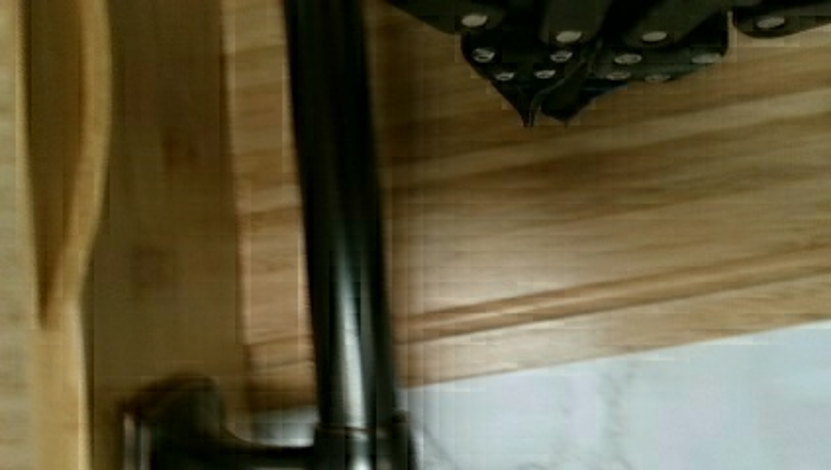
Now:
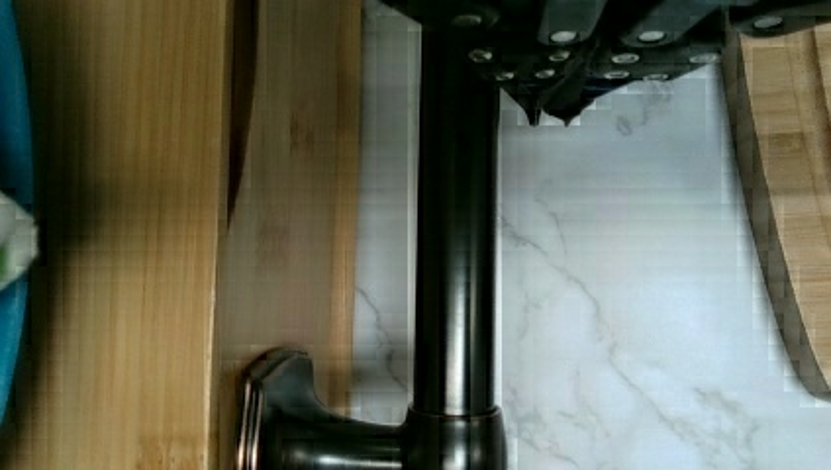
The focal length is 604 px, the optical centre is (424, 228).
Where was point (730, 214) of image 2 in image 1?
hidden
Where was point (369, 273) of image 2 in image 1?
out of view
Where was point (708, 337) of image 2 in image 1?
hidden
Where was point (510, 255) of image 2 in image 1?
out of view
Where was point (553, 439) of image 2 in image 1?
out of view
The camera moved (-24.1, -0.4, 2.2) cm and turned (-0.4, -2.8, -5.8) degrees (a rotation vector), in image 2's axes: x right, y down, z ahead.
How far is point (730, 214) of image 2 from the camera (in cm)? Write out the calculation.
In image 1: hidden, so can't triangulate
Estimated depth: about 23.9 cm
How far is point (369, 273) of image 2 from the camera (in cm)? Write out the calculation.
In image 1: out of view, so can't triangulate
Estimated depth: about 25.4 cm
